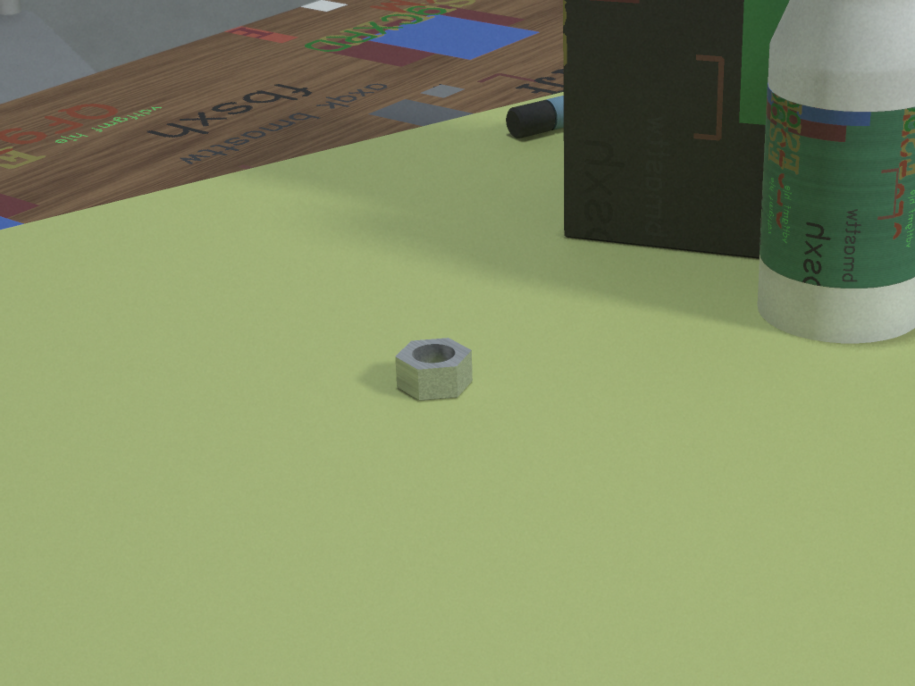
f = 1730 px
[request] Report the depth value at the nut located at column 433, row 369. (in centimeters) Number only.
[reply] 40.8
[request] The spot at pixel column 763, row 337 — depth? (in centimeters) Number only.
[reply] 43.8
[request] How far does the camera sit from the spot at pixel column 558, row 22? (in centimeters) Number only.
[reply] 71.8
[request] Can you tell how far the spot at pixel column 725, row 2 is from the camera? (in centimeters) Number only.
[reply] 45.6
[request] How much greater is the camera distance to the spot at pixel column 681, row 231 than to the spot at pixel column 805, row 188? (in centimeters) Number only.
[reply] 6.7
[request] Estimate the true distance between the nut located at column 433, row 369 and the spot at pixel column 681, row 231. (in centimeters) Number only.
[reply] 11.1
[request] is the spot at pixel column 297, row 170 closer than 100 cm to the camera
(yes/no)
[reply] Yes
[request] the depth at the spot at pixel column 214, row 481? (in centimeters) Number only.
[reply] 38.0
